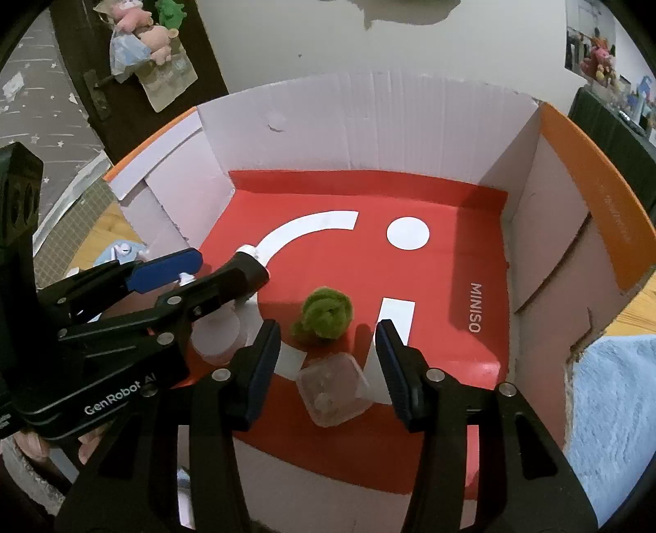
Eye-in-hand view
green fuzzy ball in frame - YES.
